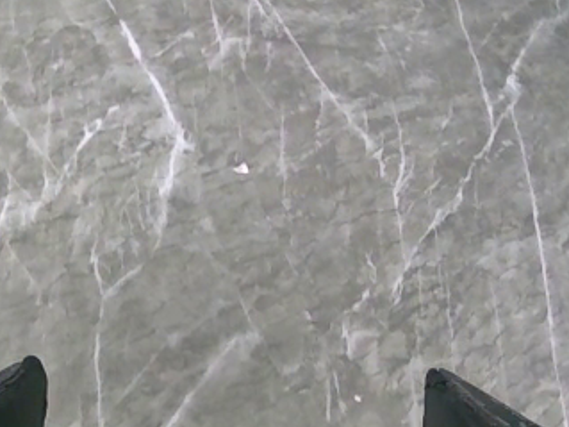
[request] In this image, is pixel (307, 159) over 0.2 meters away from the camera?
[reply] yes
